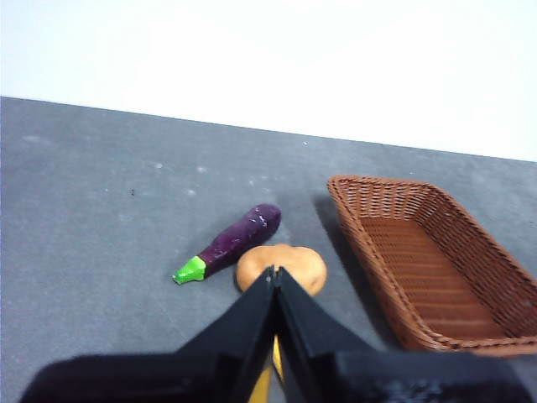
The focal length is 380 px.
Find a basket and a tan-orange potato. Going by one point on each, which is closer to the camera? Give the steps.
Basket: pixel (451, 290), depth ≈ 47.8 cm
Tan-orange potato: pixel (303, 262), depth ≈ 38.7 cm
Comparison: 38.7 < 47.8
Closer to the camera: tan-orange potato
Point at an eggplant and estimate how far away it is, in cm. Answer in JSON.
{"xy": [258, 226], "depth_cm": 45.5}
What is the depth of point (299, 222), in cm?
54.6
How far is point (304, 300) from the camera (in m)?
0.103
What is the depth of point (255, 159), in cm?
67.7
